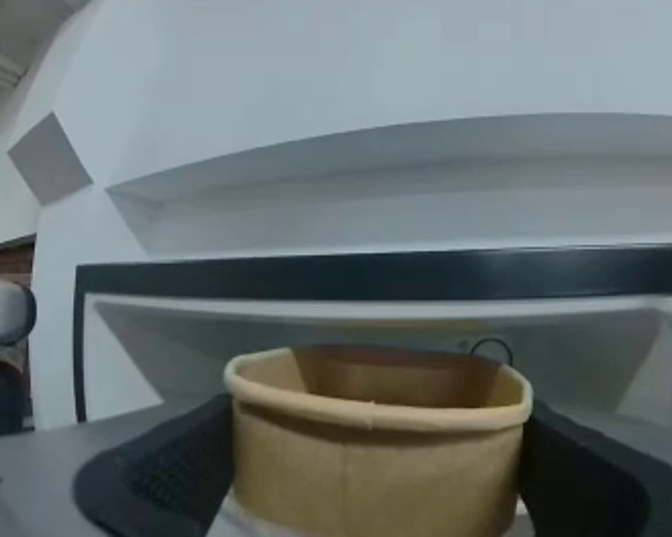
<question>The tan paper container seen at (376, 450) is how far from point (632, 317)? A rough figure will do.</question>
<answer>Roughly 13cm.</answer>
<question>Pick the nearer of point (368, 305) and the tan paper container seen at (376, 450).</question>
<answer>The tan paper container seen at (376, 450).</answer>
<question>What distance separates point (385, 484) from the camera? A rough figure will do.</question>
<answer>Roughly 6cm.</answer>
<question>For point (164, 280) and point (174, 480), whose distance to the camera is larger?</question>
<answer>Point (164, 280).</answer>
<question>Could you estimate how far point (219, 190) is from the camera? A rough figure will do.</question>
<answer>Roughly 74cm.</answer>
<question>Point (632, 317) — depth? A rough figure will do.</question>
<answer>Roughly 10cm.</answer>
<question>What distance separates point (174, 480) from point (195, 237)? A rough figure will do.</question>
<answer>Roughly 79cm.</answer>
